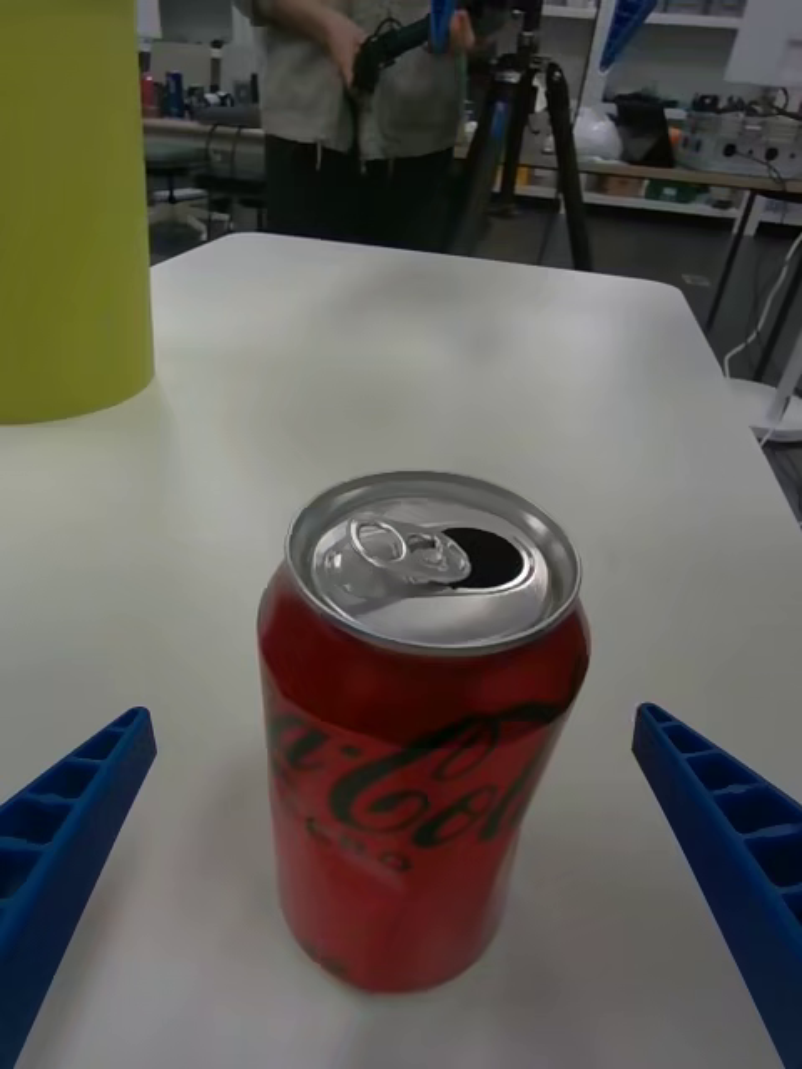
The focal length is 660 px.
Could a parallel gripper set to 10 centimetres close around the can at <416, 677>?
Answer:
Yes.
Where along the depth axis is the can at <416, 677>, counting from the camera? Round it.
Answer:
Its depth is about 11 centimetres.
